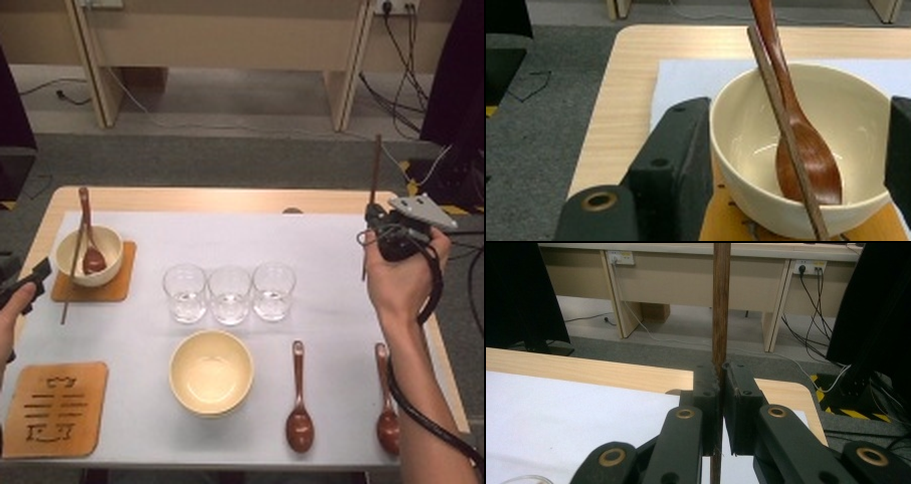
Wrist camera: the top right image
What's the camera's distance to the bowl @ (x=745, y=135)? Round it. 28 cm.
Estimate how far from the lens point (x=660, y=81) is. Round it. 38 cm.
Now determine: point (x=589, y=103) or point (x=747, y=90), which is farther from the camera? Point (x=589, y=103).
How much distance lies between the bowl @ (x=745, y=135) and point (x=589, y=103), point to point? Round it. 115 cm.
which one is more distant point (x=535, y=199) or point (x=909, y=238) Point (x=535, y=199).
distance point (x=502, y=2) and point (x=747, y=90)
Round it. 123 cm.
